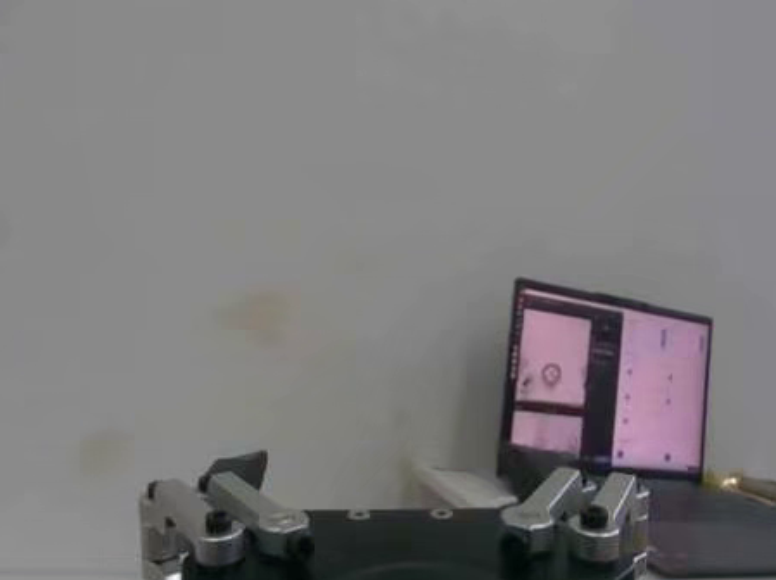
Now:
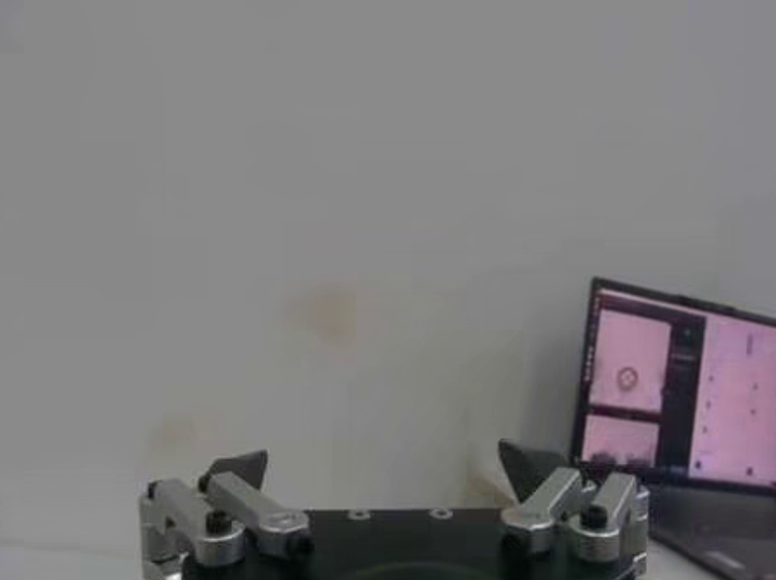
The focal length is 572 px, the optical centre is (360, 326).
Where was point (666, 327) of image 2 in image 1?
[586, 323]
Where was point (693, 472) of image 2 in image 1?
[616, 461]
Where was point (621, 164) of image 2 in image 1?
[541, 169]
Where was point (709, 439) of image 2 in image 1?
[629, 429]
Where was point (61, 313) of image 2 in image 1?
out of view
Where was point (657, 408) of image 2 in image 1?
[580, 402]
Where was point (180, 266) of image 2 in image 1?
[104, 276]
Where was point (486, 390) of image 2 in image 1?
[419, 391]
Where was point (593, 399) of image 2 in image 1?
[519, 396]
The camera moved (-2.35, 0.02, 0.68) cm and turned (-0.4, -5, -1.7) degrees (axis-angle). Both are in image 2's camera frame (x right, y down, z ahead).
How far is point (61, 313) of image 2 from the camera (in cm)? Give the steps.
Same point in image 1: out of view, so can't triangulate
Depth by eye ≈ 64.1 cm
